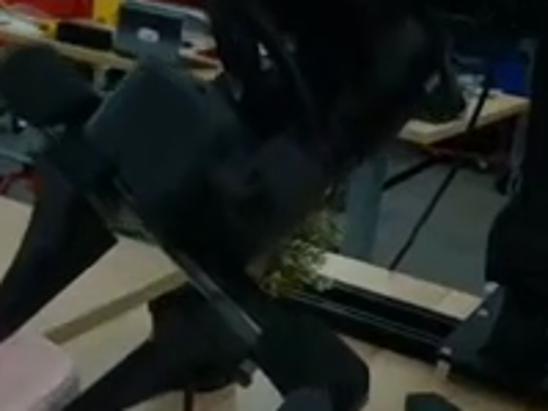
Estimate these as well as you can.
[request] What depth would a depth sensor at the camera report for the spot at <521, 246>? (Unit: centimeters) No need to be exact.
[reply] 74 centimeters
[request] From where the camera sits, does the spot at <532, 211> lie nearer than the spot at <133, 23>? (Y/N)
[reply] Y
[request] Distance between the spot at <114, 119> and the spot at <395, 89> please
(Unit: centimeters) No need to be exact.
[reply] 11 centimeters
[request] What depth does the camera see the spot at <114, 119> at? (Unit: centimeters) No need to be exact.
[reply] 33 centimeters
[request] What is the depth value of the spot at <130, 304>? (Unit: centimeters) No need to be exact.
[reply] 53 centimeters
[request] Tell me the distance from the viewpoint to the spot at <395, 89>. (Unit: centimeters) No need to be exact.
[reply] 34 centimeters
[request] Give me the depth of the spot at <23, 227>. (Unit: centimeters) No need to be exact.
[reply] 61 centimeters
